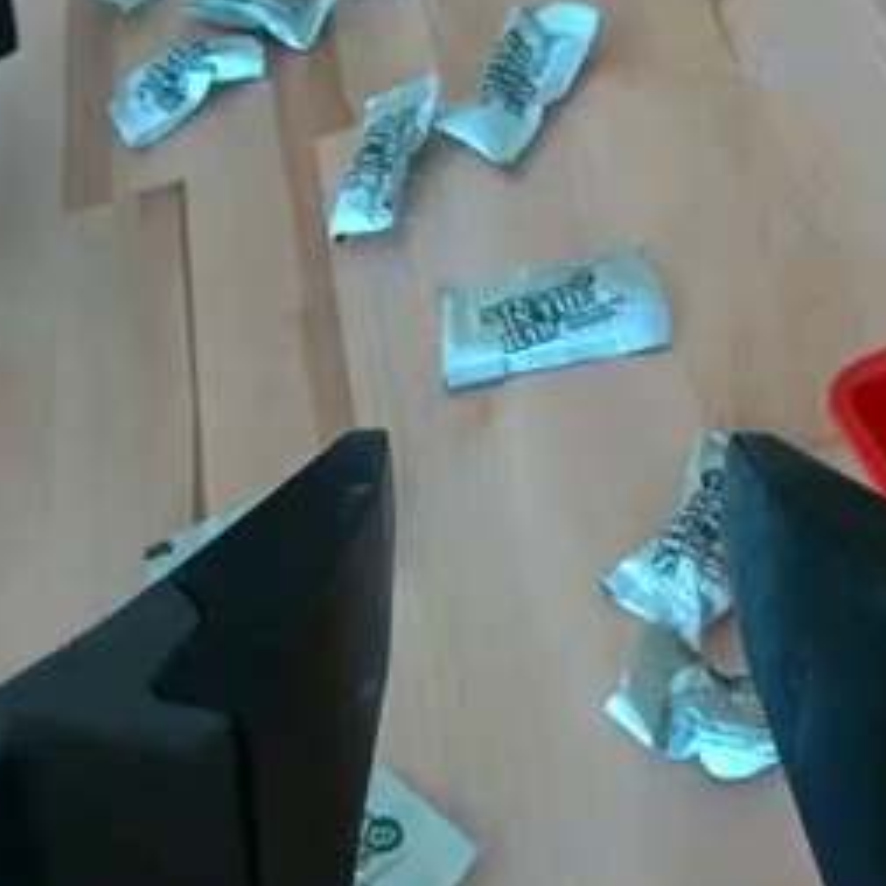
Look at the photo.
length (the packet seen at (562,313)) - 61 millimetres
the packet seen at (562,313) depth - 301 millimetres
